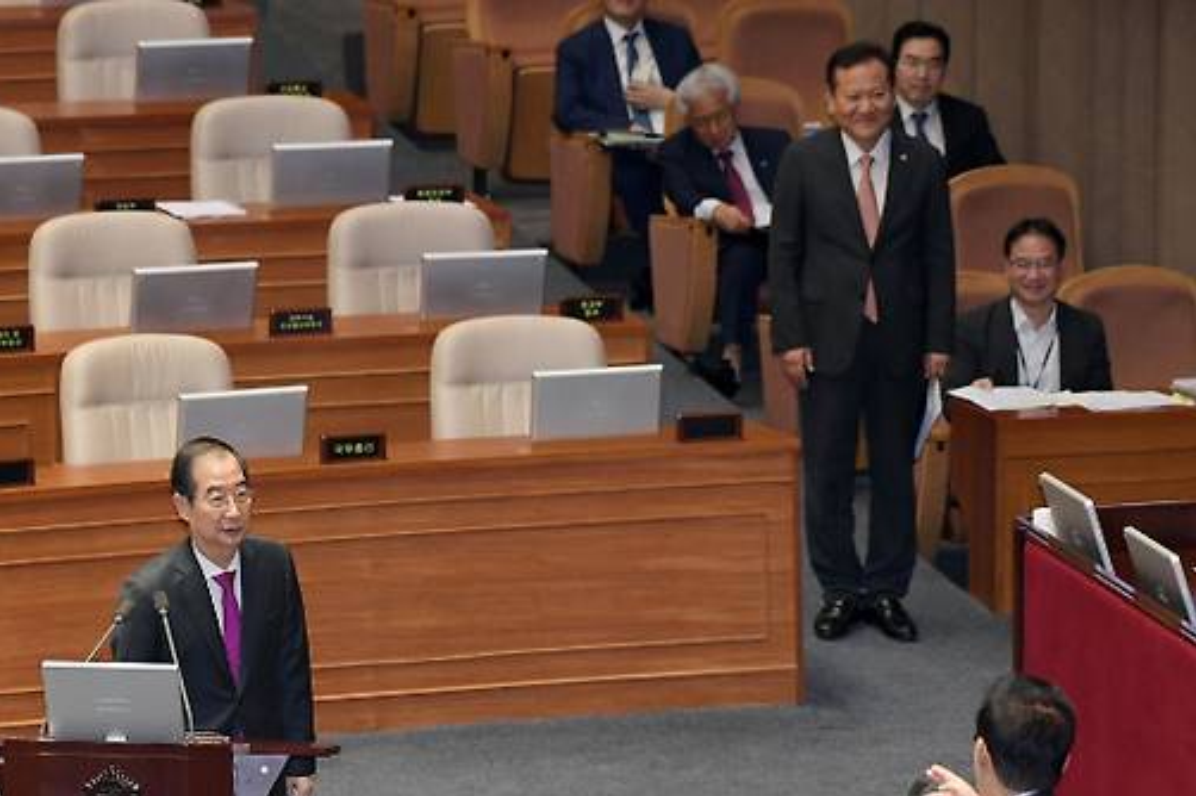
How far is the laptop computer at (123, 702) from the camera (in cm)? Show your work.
Edges: (43, 703), (185, 706)
True size ≈ 22.5 cm
Apparent size = √((185 − 43)² + (706 − 703)²) = 142 px
Focal length ≈ 6850 px
Distance from the camera = focal length × true size ÷ apparent size = 6850 × 22.5 ÷ 142 = 1085.4 cm
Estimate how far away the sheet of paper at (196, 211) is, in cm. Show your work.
Edges: (159, 210), (244, 208)
True size ≈ 26.5 cm
Apparent size = √((244 − 159)² + (210 − 208)²) = 85 px
Distance from the camera = focal length × true size ÷ apparent size = 6850 × 26.5 ÷ 85 = 2135.6 cm
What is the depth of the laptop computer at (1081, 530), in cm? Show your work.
Edges: (1040, 474), (1114, 576)
True size ≈ 24.1 cm
Apparent size = √((1114 − 1040)² + (576 − 474)²) = 126 px
Distance from the camera = focal length × true size ÷ apparent size = 6850 × 24.1 ÷ 126 = 1310.2 cm
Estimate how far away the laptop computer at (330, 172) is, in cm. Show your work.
Edges: (269, 176), (392, 171)
True size ≈ 38.3 cm
Apparent size = √((392 − 269)² + (176 − 171)²) = 123 px
Distance from the camera = focal length × true size ÷ apparent size = 6850 × 38.3 ÷ 123 = 2133.0 cm
